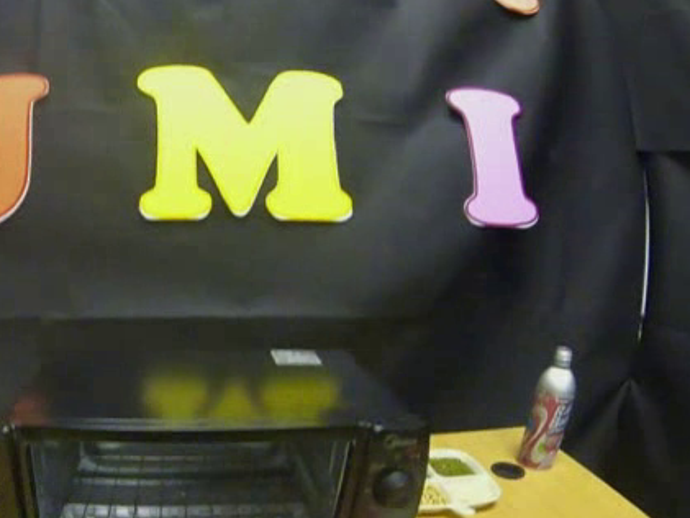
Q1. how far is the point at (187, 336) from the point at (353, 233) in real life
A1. 0.308m

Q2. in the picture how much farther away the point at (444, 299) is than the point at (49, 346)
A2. 0.219m

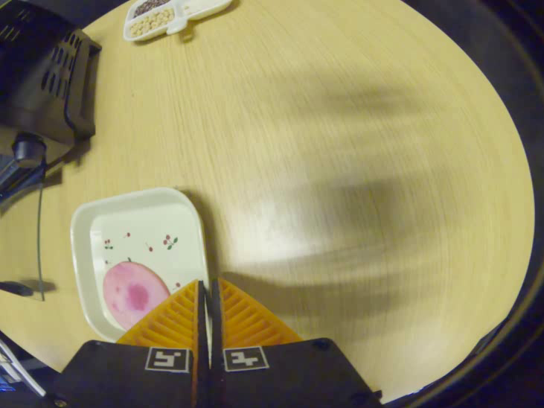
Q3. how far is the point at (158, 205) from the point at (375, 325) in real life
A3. 0.193m

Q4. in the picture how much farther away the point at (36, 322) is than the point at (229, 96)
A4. 0.030m

